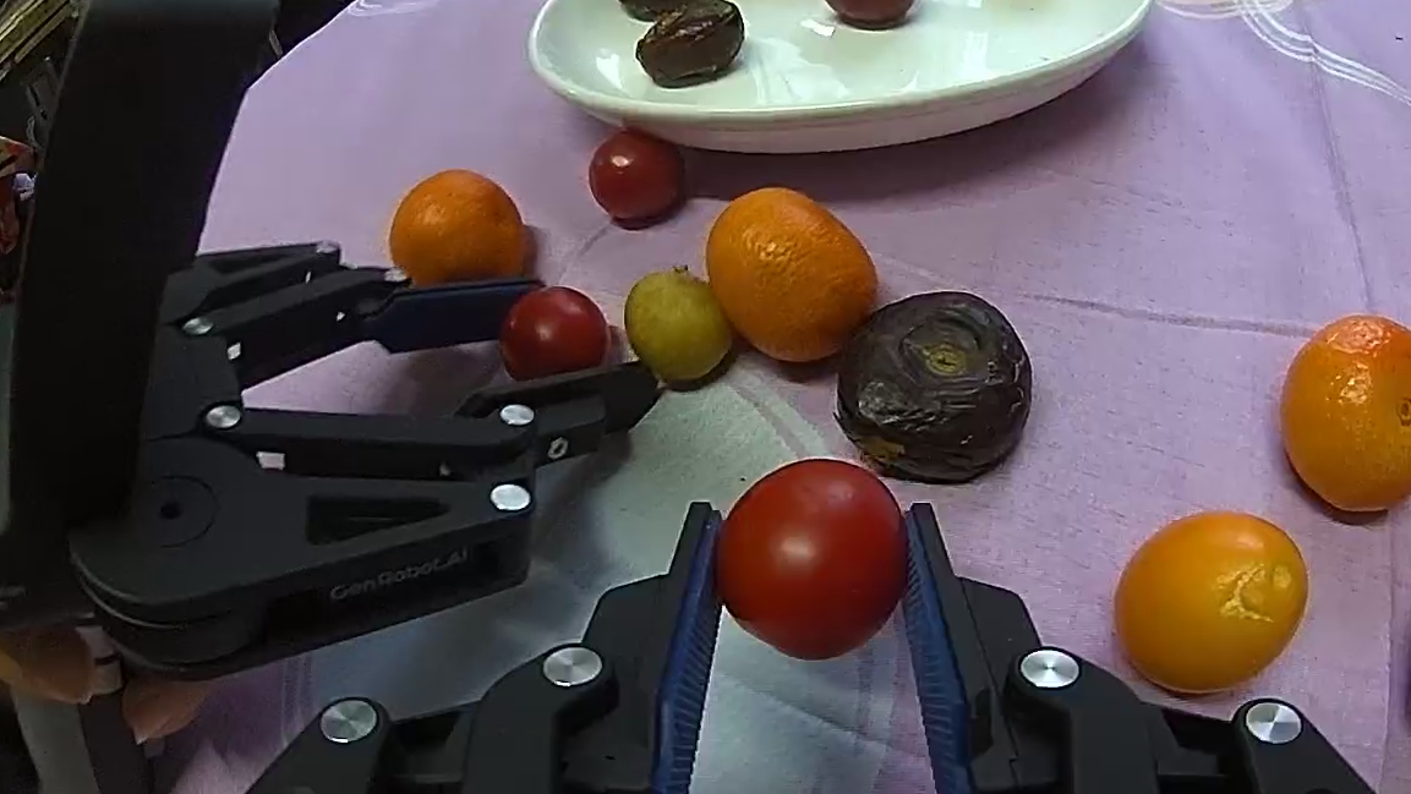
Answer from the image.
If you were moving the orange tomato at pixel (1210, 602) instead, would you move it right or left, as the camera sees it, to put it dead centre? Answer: Left.
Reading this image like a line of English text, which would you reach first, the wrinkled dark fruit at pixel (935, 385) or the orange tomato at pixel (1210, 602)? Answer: The wrinkled dark fruit.
